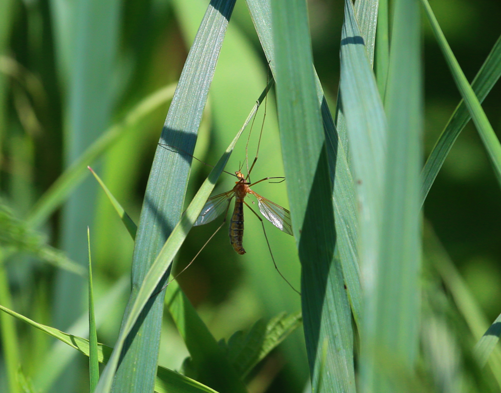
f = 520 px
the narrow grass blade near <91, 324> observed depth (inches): 5.0
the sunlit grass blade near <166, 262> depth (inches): 5.2
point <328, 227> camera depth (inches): 5.1
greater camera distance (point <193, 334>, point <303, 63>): point <193, 334>
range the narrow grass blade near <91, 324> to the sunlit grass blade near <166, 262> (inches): 0.9
